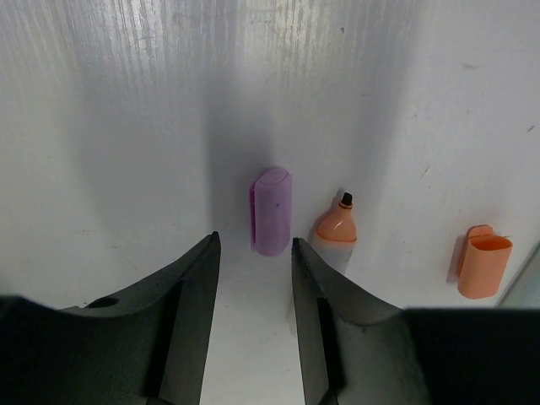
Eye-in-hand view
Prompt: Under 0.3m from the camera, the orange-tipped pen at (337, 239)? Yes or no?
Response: Yes.

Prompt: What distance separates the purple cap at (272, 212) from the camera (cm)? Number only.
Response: 15.4

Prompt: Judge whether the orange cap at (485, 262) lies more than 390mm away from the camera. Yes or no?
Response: No.

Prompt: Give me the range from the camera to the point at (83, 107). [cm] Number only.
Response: 14.3

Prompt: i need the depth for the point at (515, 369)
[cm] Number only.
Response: 3.0

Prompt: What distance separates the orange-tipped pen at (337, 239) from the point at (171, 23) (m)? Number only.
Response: 0.127

